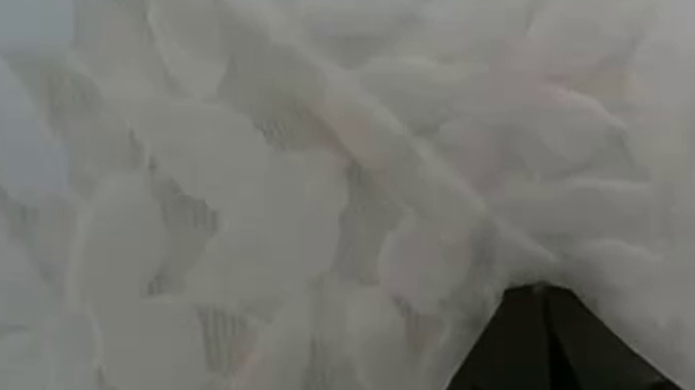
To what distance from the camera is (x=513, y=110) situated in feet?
0.31

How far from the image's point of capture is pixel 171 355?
10.9cm

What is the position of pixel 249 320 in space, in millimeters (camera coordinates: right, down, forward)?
(-14, 19, 108)

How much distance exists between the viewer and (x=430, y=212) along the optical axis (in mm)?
102

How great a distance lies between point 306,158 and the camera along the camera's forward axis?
0.339 feet

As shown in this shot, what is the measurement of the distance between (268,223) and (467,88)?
1.41 inches

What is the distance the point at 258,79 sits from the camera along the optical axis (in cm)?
10.0

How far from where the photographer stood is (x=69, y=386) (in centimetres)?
11.1

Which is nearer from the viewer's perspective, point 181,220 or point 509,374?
point 509,374

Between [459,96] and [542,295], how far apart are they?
0.03m

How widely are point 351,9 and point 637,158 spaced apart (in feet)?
0.15

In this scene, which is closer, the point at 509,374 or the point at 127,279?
the point at 509,374

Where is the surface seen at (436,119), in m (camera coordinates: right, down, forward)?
(0.013, -0.011, 0.097)

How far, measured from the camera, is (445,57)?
0.311 feet

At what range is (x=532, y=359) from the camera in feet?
0.25

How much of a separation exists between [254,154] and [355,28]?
24 millimetres

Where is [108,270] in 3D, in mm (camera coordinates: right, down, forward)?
(-34, 11, 108)

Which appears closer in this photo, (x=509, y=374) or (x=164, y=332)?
(x=509, y=374)

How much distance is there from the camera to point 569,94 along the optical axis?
9.2cm

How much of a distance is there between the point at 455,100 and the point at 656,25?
0.101 feet

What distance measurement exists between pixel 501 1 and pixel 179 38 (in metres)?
0.04
